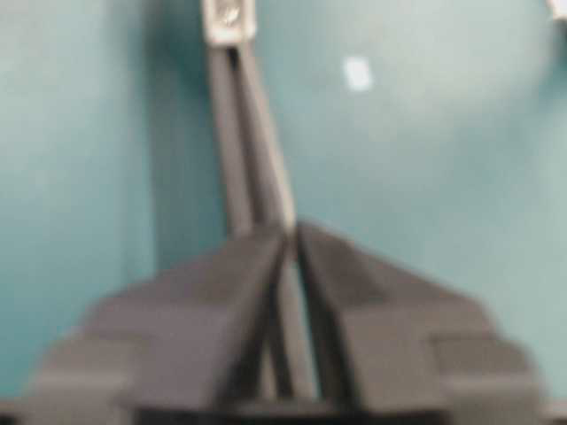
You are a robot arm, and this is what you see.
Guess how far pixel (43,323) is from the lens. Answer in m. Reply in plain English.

Pixel (43,323) lies at roughly 0.090 metres from the camera.

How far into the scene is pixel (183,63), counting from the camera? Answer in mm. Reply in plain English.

The estimated depth of pixel (183,63) from the camera is 278 millimetres.

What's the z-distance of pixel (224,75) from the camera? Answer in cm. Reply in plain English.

The distance from the camera to pixel (224,75) is 23.2 centimetres.

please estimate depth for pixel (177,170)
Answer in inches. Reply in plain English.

Pixel (177,170) has a depth from the camera of 9.8 inches.

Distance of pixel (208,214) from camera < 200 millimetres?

No

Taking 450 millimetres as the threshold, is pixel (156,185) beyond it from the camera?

No

